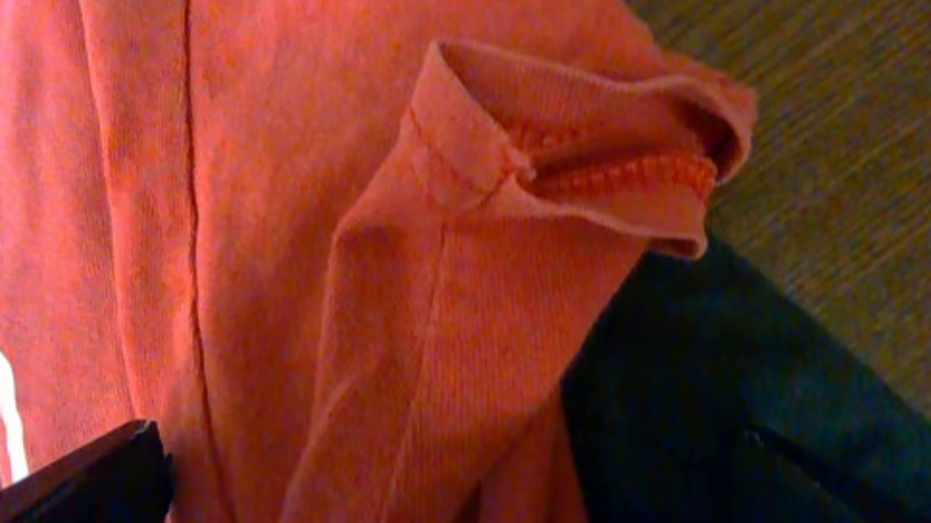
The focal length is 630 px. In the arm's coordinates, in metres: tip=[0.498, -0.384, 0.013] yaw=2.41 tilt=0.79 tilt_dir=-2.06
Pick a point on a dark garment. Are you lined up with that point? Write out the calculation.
Dark garment: at (708, 364)
Spot straight below the gripper: (443, 455)
Offset right in the picture ≈ 0.040 m
Offset up in the picture ≈ 0.013 m
Picture right, in the arm's axes = (cos(yaw), sin(yaw)) = (cos(2.41), sin(2.41)) = (-0.744, 0.668)
Picture up, in the arm's axes = (-sin(yaw), cos(yaw)) = (-0.668, -0.744)
Move = offset right × picture right + offset up × picture up = 0.040 × (-0.744, 0.668) + 0.013 × (-0.668, -0.744) = (-0.038, 0.017) m
New position = tip + move = (0.498, -0.384) + (-0.038, 0.017) = (0.460, -0.367) m
Distance to move = √((-0.038)² + 0.017²) = 0.042 m
Lined up (within 0.02 m)? 0.042 ≥ 0.02, so no
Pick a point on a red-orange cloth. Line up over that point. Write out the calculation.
Red-orange cloth: at (264, 218)
Spot straight below the gripper: (443, 455)
Offset right in the picture ≈ -0.027 m
Offset up in the picture ≈ 0.036 m
Picture right, in the arm's axes = (cos(yaw), sin(yaw)) = (cos(2.41), sin(2.41)) = (-0.744, 0.668)
Picture up, in the arm's axes = (-sin(yaw), cos(yaw)) = (-0.668, -0.744)
Move = offset right × picture right + offset up × picture up = -0.027 × (-0.744, 0.668) + 0.036 × (-0.668, -0.744) = (-0.004, -0.045) m
New position = tip + move = (0.498, -0.384) + (-0.004, -0.045) = (0.494, -0.429) m
Distance to move = √((-0.004)² + (-0.045)²) = 0.045 m
Lined up already (within 0.02 m)? 0.045 ≥ 0.02, so no
